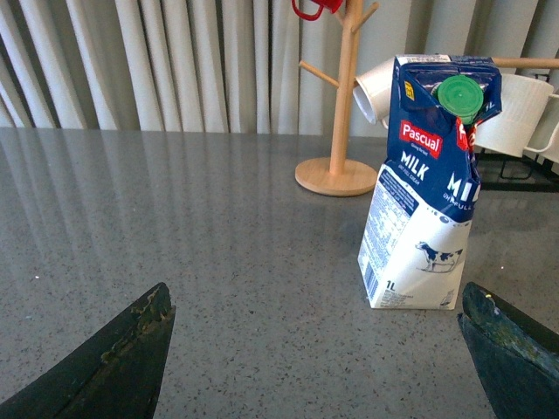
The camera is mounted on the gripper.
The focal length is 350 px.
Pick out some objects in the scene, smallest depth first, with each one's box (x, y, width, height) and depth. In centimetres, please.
blue white milk carton: [358, 55, 143, 255], 25.7 cm
white mug: [475, 74, 84, 83], 44.3 cm
white mug: [353, 58, 41, 70], 44.5 cm
wooden mug tree: [295, 0, 84, 196], 52.6 cm
white curtain: [0, 0, 559, 135], 67.5 cm

